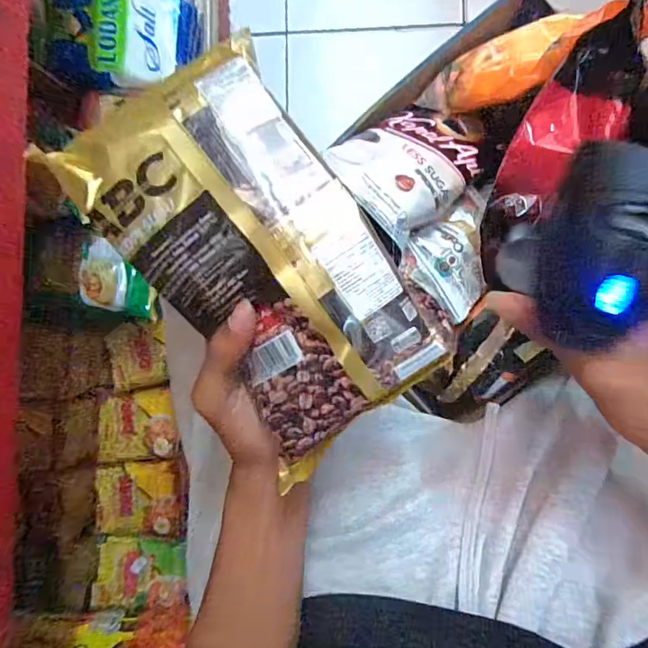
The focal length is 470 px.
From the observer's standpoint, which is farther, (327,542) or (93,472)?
(93,472)

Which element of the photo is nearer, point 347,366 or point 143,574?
point 347,366

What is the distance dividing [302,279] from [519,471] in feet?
0.724

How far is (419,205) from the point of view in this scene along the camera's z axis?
0.377m

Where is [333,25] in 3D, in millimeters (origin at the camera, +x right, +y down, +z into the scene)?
(19, -505, 772)

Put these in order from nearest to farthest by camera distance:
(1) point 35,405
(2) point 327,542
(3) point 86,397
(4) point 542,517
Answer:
(4) point 542,517 < (2) point 327,542 < (1) point 35,405 < (3) point 86,397

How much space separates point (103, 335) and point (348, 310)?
544 mm

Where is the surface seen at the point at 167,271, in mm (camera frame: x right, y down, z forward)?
(-76, -27, 243)

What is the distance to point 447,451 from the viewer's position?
0.357 metres

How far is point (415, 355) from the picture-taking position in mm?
242

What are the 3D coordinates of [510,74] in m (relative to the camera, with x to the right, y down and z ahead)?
(0.153, -0.204, 0.358)

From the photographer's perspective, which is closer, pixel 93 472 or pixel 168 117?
pixel 168 117

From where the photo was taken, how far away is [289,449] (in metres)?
0.259

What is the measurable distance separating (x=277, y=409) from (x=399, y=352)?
0.072 meters

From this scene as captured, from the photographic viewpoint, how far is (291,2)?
78.0 centimetres

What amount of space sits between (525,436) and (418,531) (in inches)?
4.16

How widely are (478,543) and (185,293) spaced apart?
24.7 centimetres

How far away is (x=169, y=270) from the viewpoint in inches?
9.55

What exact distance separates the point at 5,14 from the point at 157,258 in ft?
0.894

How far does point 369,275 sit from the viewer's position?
0.766 ft

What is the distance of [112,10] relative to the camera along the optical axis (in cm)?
65.1

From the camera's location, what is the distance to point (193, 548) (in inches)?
14.47

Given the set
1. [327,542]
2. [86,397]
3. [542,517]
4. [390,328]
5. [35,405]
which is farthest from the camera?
[86,397]
